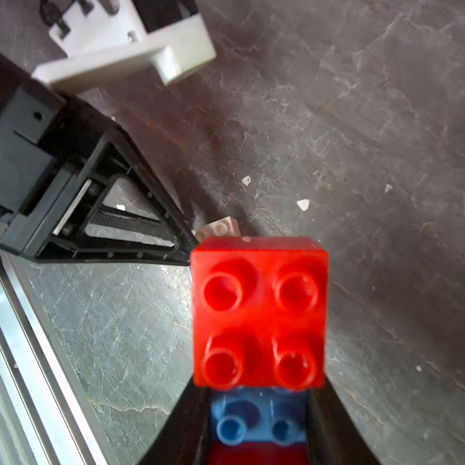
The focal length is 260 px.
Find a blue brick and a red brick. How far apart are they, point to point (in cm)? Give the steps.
Blue brick: pixel (259, 423), depth ≈ 7.0 cm
Red brick: pixel (259, 311), depth ≈ 5.9 cm
Offset in the image plane ≈ 3.1 cm
Depth offset = 7.0 - 5.9 = 1.1 cm
Distance = √(offset in the image plane² + depth offset²) = √(3.1² + 1.1²) = 3.3 cm
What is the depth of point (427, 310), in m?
0.173
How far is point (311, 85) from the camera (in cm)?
20.7
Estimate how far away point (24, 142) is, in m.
0.104
